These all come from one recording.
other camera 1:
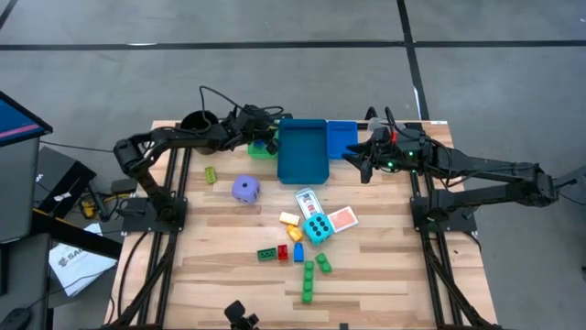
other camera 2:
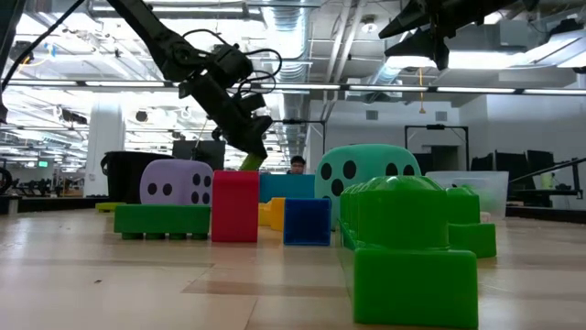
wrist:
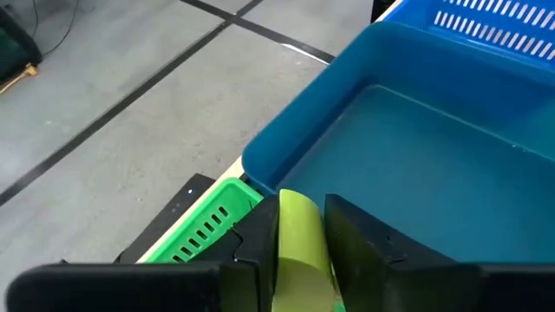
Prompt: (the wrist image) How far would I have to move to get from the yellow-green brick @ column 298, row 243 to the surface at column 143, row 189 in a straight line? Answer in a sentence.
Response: The distance separating the yellow-green brick @ column 298, row 243 and the surface at column 143, row 189 is roughly 1.39 meters.

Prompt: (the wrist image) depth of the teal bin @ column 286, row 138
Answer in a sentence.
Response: The camera depth at the teal bin @ column 286, row 138 is 0.22 meters.

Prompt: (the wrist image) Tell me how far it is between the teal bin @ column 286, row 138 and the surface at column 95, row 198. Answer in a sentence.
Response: The direct distance between the teal bin @ column 286, row 138 and the surface at column 95, row 198 works out to 1.43 meters.

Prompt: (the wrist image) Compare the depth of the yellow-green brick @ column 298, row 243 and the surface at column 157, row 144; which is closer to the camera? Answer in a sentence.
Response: Of the surface at column 157, row 144 and the yellow-green brick @ column 298, row 243, the one nearer the lens is the yellow-green brick @ column 298, row 243.

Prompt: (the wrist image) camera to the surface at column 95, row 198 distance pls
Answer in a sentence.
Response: Relative to the camera, the surface at column 95, row 198 sits at a depth of 1.33 meters.

